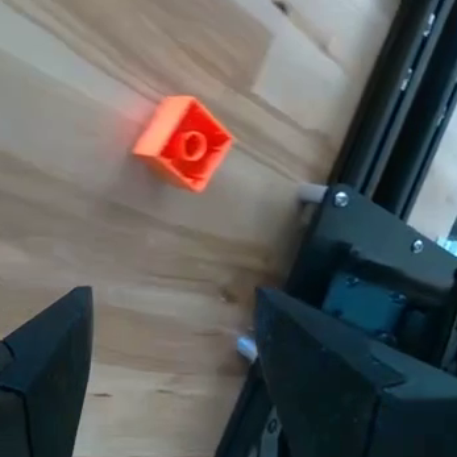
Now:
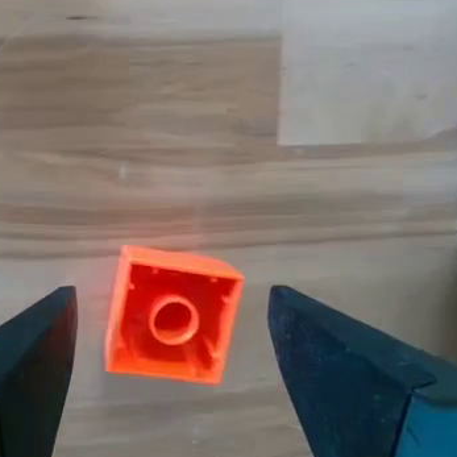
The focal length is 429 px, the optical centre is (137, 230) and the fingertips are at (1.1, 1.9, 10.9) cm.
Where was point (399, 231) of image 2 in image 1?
[276, 167]
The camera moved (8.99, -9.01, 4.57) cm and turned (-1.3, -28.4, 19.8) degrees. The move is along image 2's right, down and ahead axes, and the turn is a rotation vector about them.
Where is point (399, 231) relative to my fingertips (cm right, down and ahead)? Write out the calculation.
Match in image 1: (276, 167)
Lens distortion: small
Corrected for the turn = (276, 167) rotated by (1.3, 28.4, -19.8) degrees = (533, 29)
Parallax in y = 29 - 231 = -202 px
Pixels from centre = 29 - 230 = -201 px
Depth = (focal length * move down - pixels from centre * move ahead) / parallax = (429 * (-9.01) - (-201) * 4.57) / (-202) = (-3865.29 - (-918.57)) / (-202) = -2946.72 / (-202) = 14.6 cm
Right of the camera = (x - centre x) * depth / focal length = (399 - 137) * 14.6 / 429 = 8.9 cm
Down from the camera = (y - centre y) * depth / focal length = (231 - 230) * 14.6 / 429 = 0.0 cm
From the fingertips = (right, down, depth) - fingertips = (8.9, 0.0, 14.6) - (1.1, 1.9, 10.9) = (7.8, -1.9, 3.7) cm
Between the fingers? no
